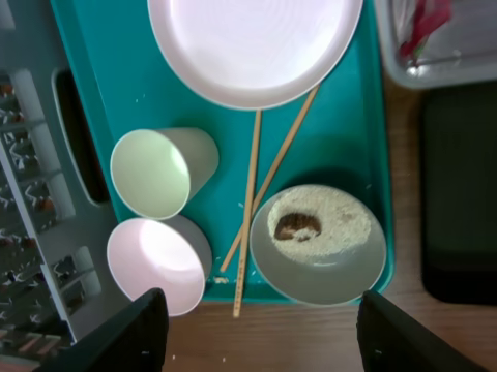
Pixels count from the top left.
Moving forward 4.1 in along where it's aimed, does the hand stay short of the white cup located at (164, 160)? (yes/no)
yes

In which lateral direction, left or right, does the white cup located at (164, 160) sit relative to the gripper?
left

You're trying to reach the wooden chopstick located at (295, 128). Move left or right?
That's right.

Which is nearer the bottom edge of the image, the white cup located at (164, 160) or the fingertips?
The fingertips are closer to the bottom edge than the white cup located at (164, 160).

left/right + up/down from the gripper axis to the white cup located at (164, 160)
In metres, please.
The in-plane displacement from the gripper axis to the white cup located at (164, 160) amounts to 0.084 m to the left and 0.029 m down.

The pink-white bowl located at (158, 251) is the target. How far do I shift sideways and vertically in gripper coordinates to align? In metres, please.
The gripper should go 0.125 m to the left and 0.170 m down.

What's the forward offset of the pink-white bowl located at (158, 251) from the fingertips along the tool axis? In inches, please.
10.3 in or so.

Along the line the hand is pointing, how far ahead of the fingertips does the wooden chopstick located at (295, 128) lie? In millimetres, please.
233 mm forward.

